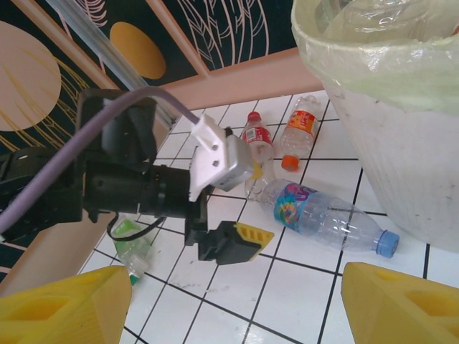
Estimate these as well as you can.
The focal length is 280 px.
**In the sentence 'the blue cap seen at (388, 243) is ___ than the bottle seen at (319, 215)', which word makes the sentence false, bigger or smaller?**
bigger

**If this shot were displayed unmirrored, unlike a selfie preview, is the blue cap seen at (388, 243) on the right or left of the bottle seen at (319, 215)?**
right

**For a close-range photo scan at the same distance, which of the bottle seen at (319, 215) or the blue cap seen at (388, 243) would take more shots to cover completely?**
the bottle

